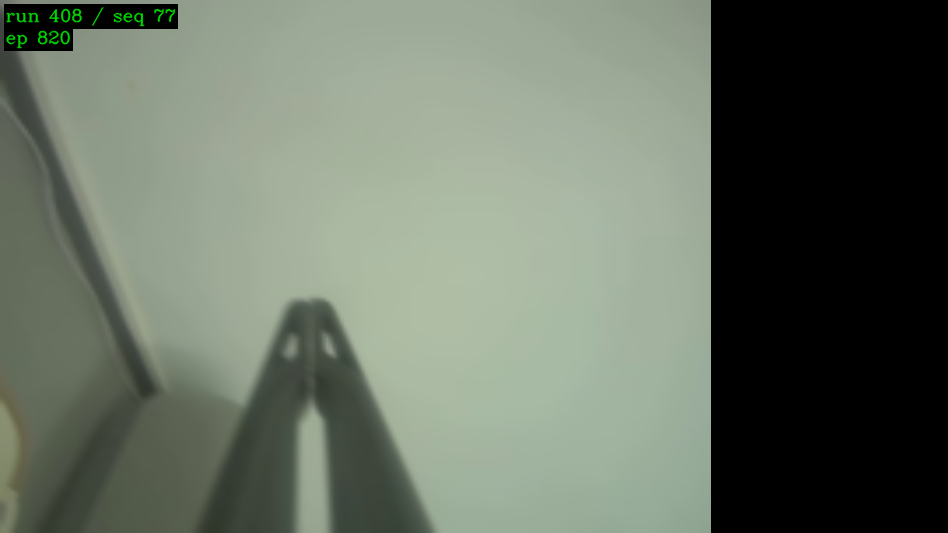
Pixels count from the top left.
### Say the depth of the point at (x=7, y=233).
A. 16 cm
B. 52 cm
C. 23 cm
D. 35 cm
B

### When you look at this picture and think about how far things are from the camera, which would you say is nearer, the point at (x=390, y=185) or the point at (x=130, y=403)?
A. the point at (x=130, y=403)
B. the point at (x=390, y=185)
B

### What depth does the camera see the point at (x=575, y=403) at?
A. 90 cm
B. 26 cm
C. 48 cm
A

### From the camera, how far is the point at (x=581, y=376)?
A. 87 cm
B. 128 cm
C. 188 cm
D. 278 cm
A

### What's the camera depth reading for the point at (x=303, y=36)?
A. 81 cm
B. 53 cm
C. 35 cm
B

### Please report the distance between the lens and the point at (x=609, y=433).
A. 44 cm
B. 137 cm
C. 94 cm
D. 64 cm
C

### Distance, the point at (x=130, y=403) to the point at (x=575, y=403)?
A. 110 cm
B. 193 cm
A

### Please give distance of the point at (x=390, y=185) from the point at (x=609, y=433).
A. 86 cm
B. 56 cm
A

